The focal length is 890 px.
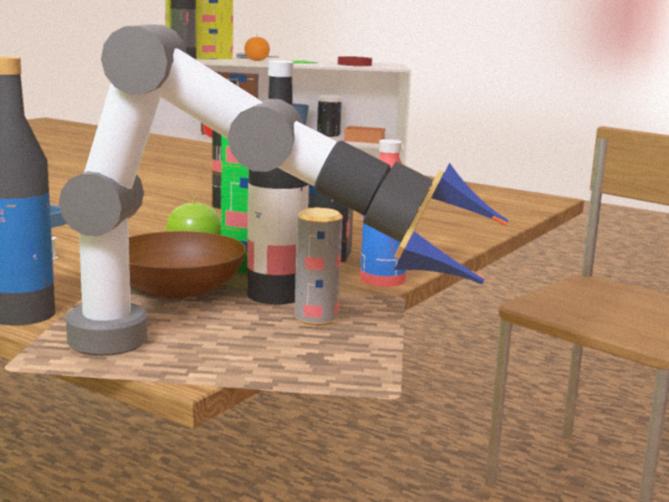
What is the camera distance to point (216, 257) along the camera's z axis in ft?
4.02

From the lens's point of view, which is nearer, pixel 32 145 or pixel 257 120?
pixel 257 120

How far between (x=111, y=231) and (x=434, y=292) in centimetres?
51.9

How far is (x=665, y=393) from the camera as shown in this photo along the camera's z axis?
182.1 centimetres

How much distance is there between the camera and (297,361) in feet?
3.13

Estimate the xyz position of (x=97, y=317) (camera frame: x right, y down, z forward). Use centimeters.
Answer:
(-25.5, 7.2, 95.4)

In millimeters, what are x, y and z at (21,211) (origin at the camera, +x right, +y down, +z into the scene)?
(-350, -44, 992)

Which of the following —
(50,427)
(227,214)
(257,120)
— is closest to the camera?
(257,120)

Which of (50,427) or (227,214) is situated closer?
(227,214)

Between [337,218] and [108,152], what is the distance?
0.28m

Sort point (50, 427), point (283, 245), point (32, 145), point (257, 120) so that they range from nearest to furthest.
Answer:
point (257, 120), point (32, 145), point (283, 245), point (50, 427)

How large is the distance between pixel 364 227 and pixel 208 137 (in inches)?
64.11

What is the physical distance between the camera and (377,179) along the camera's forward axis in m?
0.89

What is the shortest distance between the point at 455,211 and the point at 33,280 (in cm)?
87.7

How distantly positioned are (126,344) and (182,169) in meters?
1.06

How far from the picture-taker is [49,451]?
225.4 cm

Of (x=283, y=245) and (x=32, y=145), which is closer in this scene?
(x=32, y=145)

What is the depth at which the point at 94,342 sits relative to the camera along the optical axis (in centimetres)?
94.1

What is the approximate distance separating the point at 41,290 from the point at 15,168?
0.484 ft

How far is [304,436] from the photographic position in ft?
7.82

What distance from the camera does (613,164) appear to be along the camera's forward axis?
222.2 centimetres

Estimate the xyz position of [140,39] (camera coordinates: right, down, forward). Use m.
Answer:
(-0.187, -0.204, 0.856)

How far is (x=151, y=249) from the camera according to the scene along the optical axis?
122.5 cm
